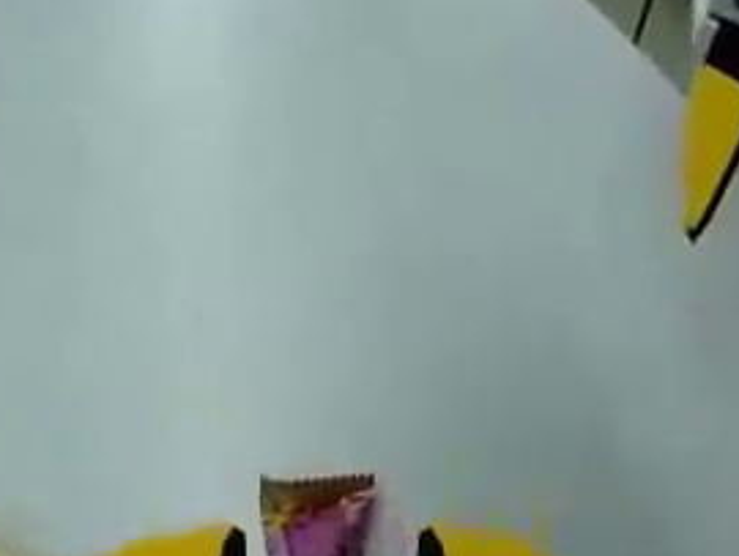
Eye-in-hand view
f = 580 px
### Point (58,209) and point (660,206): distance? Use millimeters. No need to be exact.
294mm

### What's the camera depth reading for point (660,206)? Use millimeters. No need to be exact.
242mm

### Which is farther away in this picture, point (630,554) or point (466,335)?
point (466,335)

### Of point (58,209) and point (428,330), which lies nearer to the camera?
point (428,330)

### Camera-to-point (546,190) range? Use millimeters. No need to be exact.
250mm

